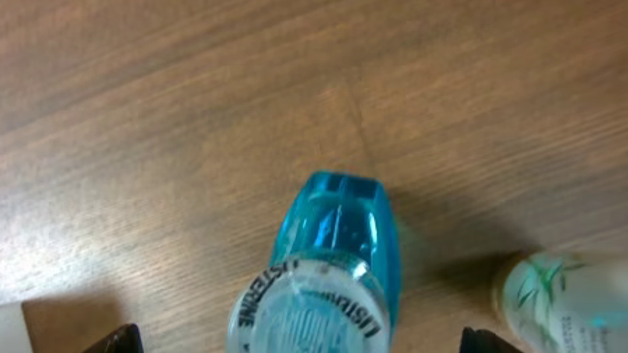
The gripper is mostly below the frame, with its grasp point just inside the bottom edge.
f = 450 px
Operator: How close are the fingertips to the mouthwash bottle at <314, 309>, distance-wise?
Robot: 0.8 cm.
